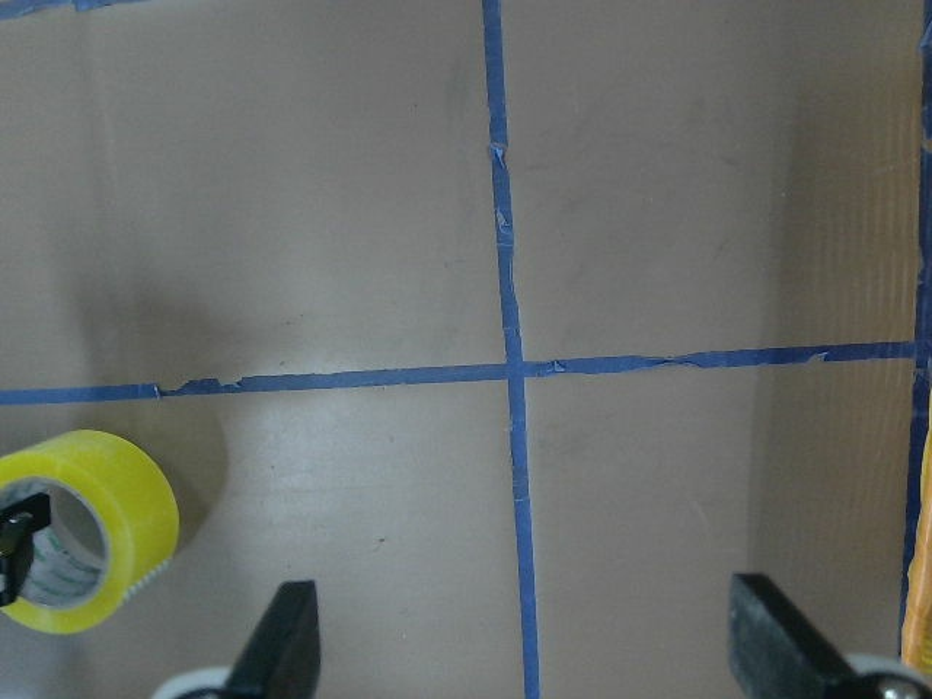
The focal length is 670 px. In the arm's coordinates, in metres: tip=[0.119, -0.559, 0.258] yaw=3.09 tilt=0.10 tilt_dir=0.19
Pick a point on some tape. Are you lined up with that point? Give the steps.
Tape: pixel (111, 538)
Spot straight below the gripper: (532, 395)
Gap right in the picture ≈ -0.234 m
Gap up in the picture ≈ -0.069 m
Picture right, in the arm's axes = (cos(yaw), sin(yaw)) = (cos(3.09), sin(3.09)) = (-0.999, 0.052)
Picture up, in the arm's axes = (-sin(yaw), cos(yaw)) = (-0.052, -0.999)
Move = gap right × picture right + gap up × picture up = -0.234 × (-0.999, 0.052) + (-0.069) × (-0.052, -0.999) = (0.237, 0.057) m
Target = tip + move = (0.119, -0.559) + (0.237, 0.057) = (0.356, -0.502) m
Length of the move = √(0.237² + 0.057²) = 0.244 m
Lined up (within 0.02 m)? 0.244 ≥ 0.02, so no
